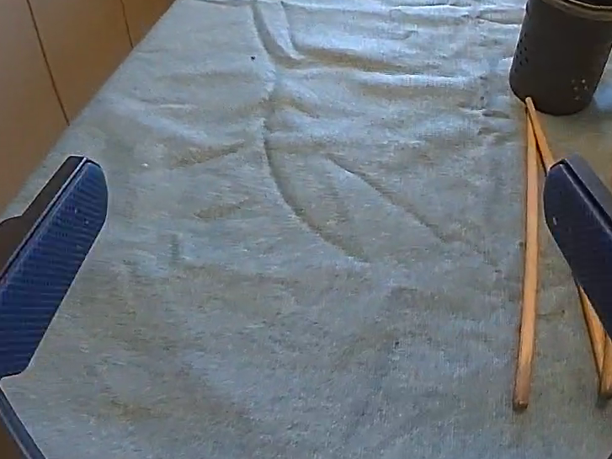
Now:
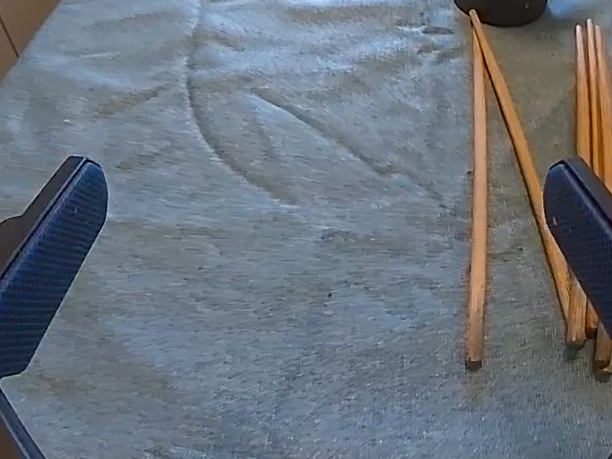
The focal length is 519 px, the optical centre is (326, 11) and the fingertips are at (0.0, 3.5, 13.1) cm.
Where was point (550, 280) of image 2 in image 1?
[587, 338]
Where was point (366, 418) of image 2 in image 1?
[426, 451]
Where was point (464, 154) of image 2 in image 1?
[517, 227]
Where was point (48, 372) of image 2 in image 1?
[121, 399]
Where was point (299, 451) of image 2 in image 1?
out of view
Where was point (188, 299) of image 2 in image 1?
[266, 340]
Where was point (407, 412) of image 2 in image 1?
[461, 446]
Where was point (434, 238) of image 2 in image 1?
[490, 299]
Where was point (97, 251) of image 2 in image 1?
[175, 290]
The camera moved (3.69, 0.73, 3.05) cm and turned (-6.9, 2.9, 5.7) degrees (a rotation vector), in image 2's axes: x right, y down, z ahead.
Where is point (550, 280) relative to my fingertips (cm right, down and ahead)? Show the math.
Same point in image 1: (587, 338)
Lens distortion: too large to triangulate
Estimated depth ≈ 20.2 cm
Right of the camera ≈ 10.5 cm
Down from the camera ≈ 12.5 cm
Offset = (right, down, depth) - fingertips = (10.5, 12.5, 20.2) - (0.0, 3.5, 13.1) = (10.5, 9.0, 7.1) cm
Would closing now pinch that exact spot? no
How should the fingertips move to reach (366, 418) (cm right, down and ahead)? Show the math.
Same point in image 1: (426, 451)
Lens distortion: too large to triangulate
Estimated depth ≈ 15.8 cm
Right of the camera ≈ 1.6 cm
Down from the camera ≈ 16.2 cm
Offset = (right, down, depth) - fingertips = (1.6, 16.2, 15.8) - (0.0, 3.5, 13.1) = (1.6, 12.7, 2.7) cm
Would closing now pinch that exact spot? no
